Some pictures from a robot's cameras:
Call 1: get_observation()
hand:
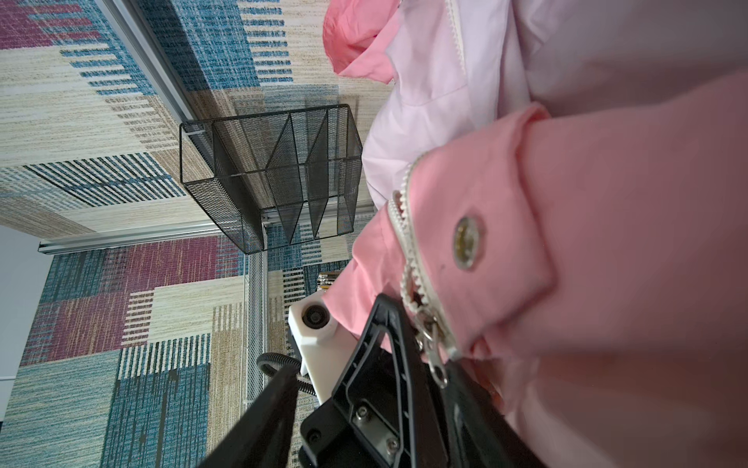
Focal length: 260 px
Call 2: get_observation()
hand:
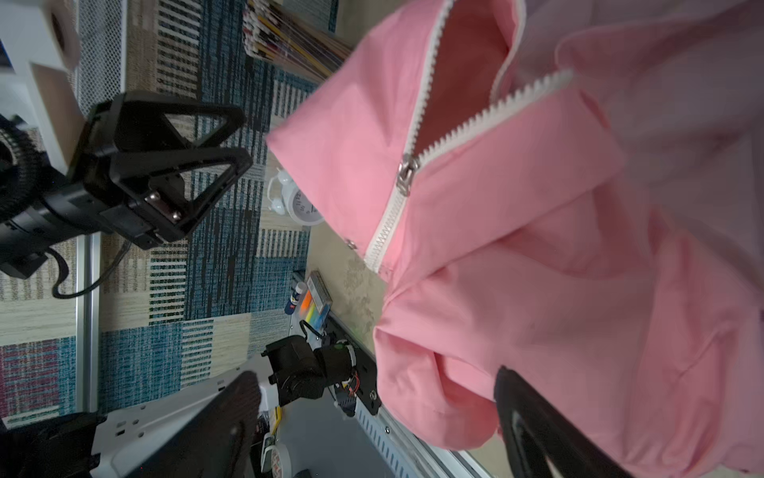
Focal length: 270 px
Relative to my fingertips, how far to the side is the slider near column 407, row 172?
1.9 centimeters right.
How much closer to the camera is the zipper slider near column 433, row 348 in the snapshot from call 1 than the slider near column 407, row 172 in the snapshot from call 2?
3.9 centimeters.
